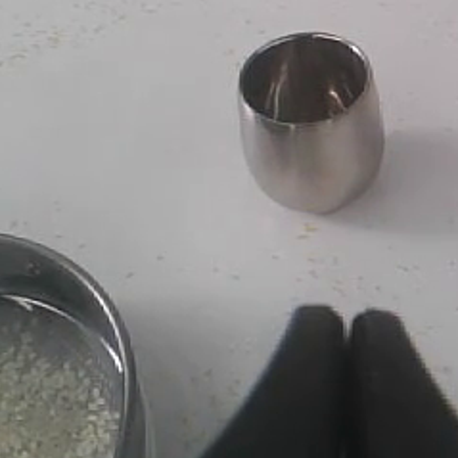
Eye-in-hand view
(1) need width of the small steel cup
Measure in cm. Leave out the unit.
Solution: 7.0
